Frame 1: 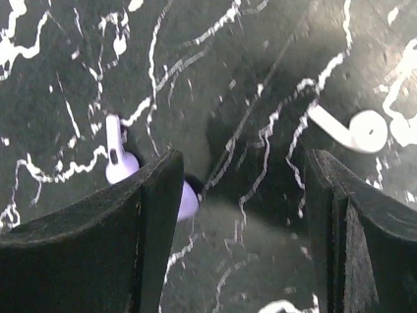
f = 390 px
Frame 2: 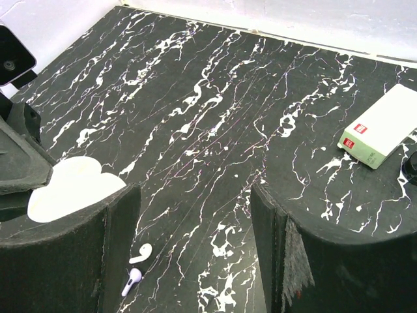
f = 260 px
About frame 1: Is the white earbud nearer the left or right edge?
right
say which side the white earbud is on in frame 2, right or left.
left
